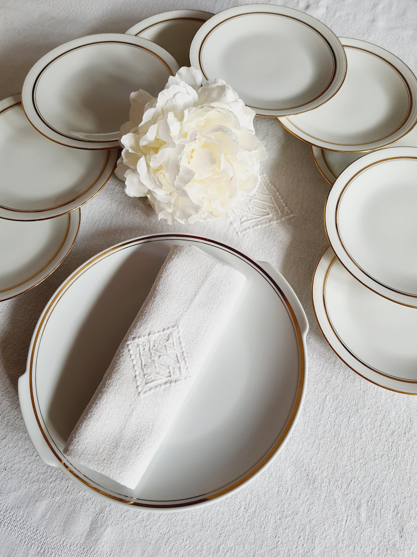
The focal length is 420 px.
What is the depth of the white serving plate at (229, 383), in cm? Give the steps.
Opposite edges: (18, 380), (304, 378)
Physical size ≈ 28.4 cm
Size in the image = √((304 − 18)² + (380 − 378)²) = 286 px
Distance from the camera = focal length × physical size / size in the image = 420 × 28.4 / 286 = 41.7 cm
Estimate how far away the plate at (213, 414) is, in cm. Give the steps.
Opposite edges: (17, 382), (305, 382)
Physical size ≈ 28.5 cm
Size in the image = 305 − 17 = 288 px
Distance from the camera = focal length × physical size / size in the image = 420 × 28.5 / 288 = 41.6 cm
